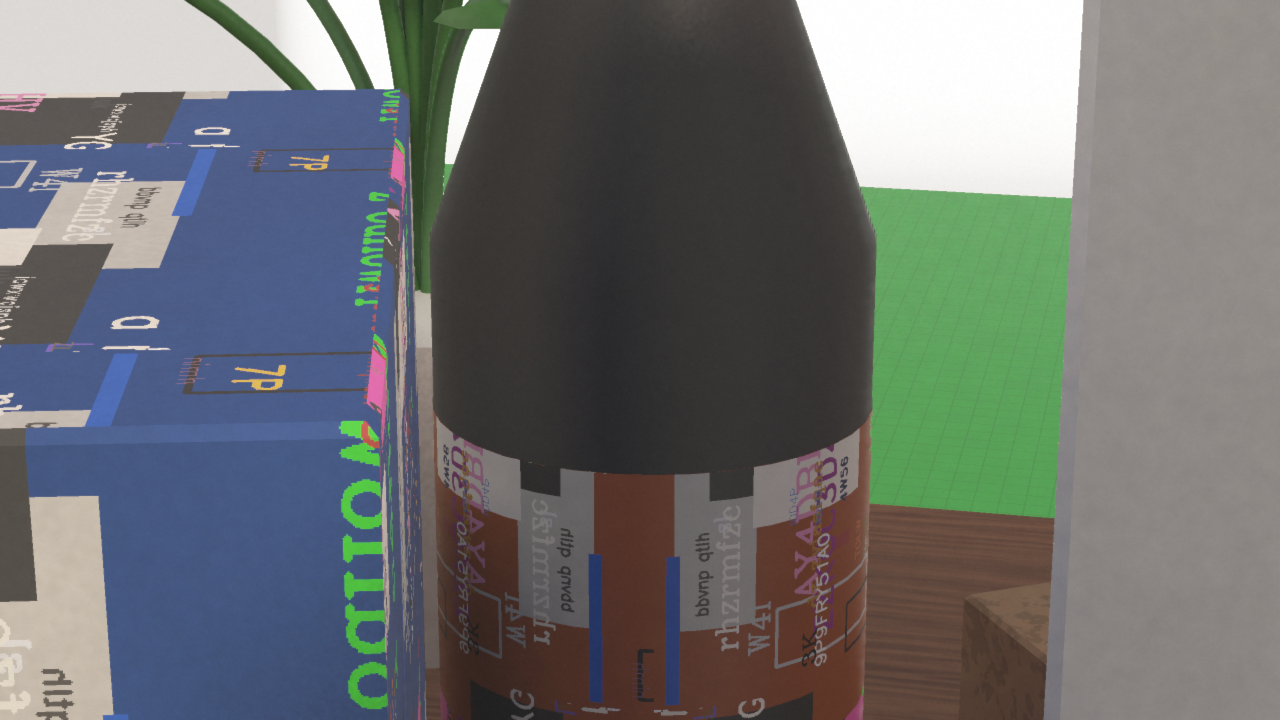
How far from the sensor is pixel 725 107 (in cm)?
32.0

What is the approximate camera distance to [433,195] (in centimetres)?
52.7

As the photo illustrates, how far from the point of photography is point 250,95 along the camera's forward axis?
9.16 inches

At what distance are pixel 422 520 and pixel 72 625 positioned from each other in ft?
1.221

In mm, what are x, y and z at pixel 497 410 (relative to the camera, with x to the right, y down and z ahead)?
(-18, 6, 330)

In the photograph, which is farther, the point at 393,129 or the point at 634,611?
the point at 634,611

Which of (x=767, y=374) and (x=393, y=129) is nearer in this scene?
(x=393, y=129)

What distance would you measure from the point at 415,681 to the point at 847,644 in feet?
0.459

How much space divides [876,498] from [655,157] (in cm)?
294.1

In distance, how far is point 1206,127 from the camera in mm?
212

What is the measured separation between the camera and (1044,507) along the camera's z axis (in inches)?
126.33

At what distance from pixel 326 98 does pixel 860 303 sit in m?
0.119

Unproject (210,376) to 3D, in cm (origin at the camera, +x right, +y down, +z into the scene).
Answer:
(-2.6, 0.1, 15.7)

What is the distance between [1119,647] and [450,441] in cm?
13.3

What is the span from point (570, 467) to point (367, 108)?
4.17 inches

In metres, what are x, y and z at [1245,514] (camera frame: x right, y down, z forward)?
(0.052, 0.013, 0.223)

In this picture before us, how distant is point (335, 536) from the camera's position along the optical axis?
0.495ft

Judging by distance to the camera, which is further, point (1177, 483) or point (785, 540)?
point (785, 540)

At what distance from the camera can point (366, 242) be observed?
0.186 meters

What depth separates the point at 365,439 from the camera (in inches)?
5.87

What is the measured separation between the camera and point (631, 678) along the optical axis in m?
0.333
